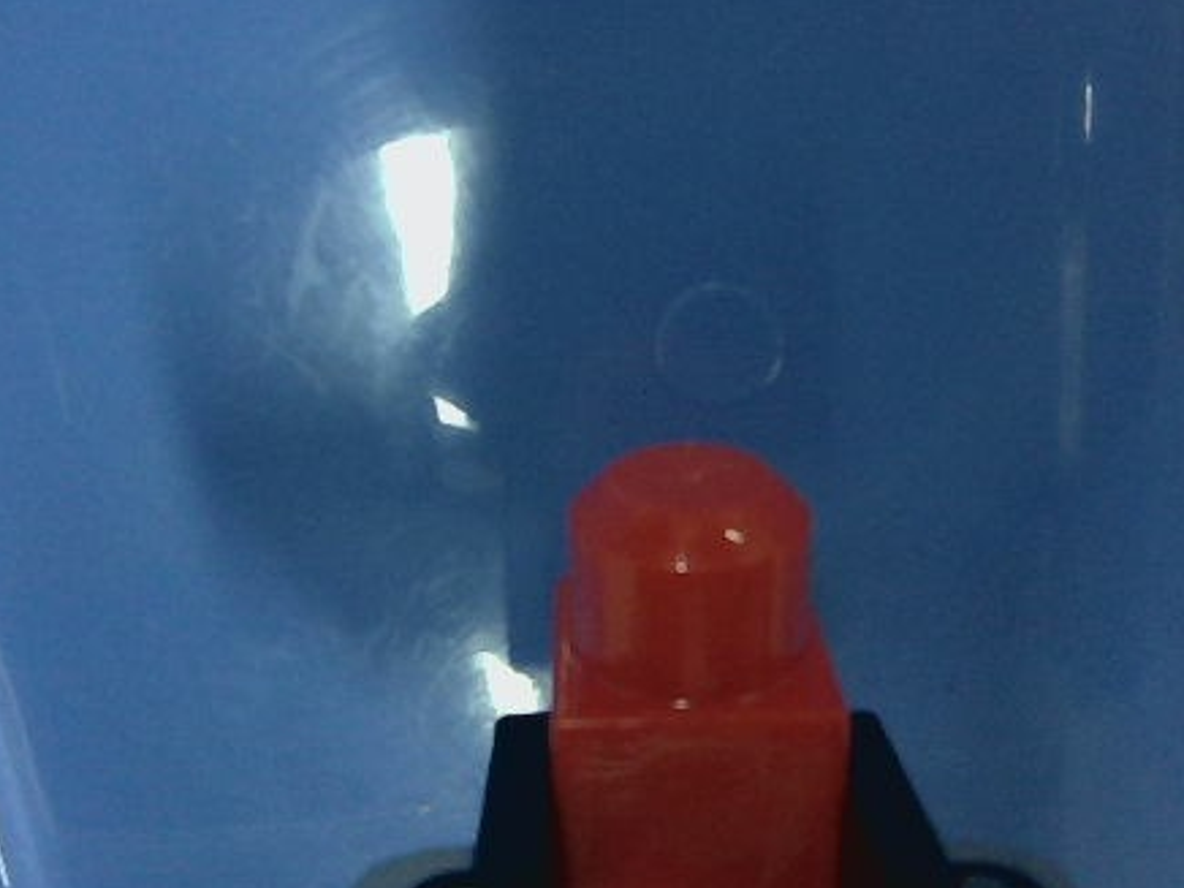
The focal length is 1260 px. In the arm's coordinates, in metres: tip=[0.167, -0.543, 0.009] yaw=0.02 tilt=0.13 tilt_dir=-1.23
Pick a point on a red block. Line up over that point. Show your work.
Red block: at (691, 772)
Where the gripper would land: (675, 734)
Gap right in the picture ≈ -0.003 m
Gap up in the picture ≈ 0.020 m, after correcting for the viewing angle (in raw pixels, the point is below the landing spot)
Picture right, in the arm's axes = (cos(yaw), sin(yaw)) = (cos(0.02), sin(0.02)) = (1.000, 0.020)
Picture up, in the arm's axes = (-sin(yaw), cos(yaw)) = (-0.020, 1.000)
Move = gap right * picture right + gap up * picture up = -0.003 * (1.000, 0.020) + 0.020 * (-0.020, 1.000) = (-0.003, 0.020) m
Goal = tip + move = (0.167, -0.543) + (-0.003, 0.020) = (0.164, -0.523) m
Distance to move = sqrt((-0.003)^2 + 0.020^2) = 0.02022 m
Lined up to begin with (within 0.02 m)? 0.02022 >= 0.02, so no
